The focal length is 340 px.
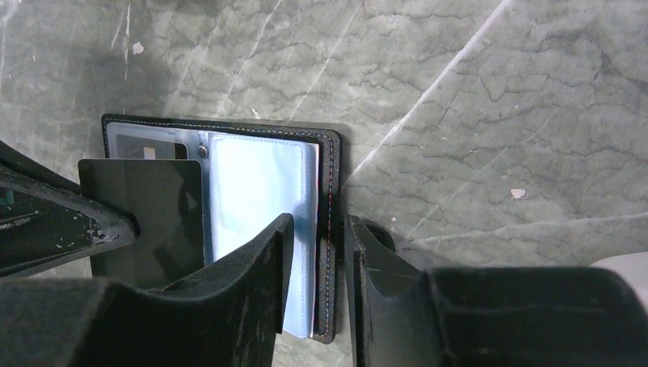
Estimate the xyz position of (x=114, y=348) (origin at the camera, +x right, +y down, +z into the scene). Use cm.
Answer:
(-2.2, 1.7, 3.6)

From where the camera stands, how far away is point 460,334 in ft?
0.101

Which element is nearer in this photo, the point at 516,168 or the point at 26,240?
the point at 516,168

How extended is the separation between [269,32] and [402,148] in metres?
0.079

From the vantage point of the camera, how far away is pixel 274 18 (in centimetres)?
15.0

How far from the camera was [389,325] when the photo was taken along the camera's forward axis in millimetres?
51

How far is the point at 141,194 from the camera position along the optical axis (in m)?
0.173

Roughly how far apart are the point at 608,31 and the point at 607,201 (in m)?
0.053

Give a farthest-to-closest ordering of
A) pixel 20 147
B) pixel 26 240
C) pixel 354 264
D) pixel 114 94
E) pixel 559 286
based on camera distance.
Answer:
1. pixel 20 147
2. pixel 114 94
3. pixel 26 240
4. pixel 354 264
5. pixel 559 286

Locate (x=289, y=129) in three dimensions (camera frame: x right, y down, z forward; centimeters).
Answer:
(-1.5, -2.4, 15.5)

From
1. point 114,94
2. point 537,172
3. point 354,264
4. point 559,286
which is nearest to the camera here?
point 559,286

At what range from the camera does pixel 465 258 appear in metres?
0.135

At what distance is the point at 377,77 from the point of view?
13.5cm

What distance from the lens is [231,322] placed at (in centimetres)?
6.3

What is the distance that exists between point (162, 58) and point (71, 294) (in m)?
0.180

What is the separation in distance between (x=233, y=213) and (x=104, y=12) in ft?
0.461

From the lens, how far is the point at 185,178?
180mm

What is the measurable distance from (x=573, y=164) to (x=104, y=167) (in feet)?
0.639

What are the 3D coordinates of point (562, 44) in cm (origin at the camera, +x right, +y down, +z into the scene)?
(7.6, -4.4, 10.7)

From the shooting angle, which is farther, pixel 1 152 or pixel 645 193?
pixel 1 152

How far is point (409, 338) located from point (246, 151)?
0.432 ft

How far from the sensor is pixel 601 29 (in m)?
0.101

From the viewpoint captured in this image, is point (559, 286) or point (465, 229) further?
point (465, 229)
